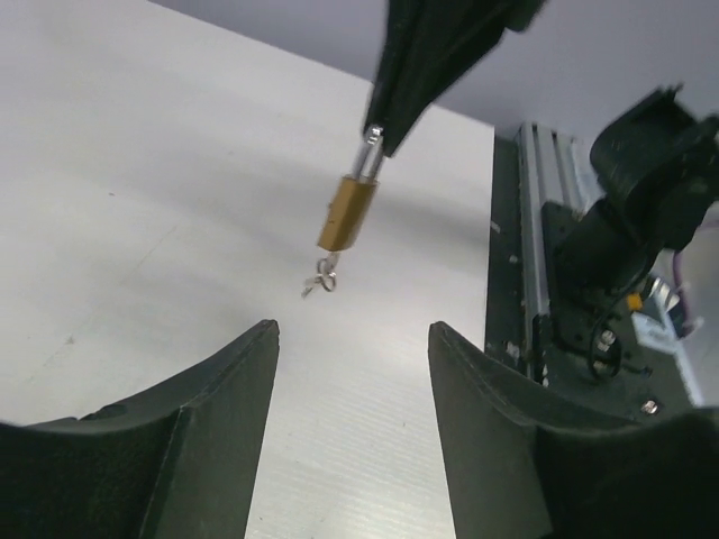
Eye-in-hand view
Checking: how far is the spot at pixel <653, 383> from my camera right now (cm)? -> About 32.0 centimetres
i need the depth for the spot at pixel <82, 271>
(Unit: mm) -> About 269 millimetres
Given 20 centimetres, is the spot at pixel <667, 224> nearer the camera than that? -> No
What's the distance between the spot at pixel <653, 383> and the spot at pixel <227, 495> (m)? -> About 0.335 metres
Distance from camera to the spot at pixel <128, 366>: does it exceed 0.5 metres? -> No
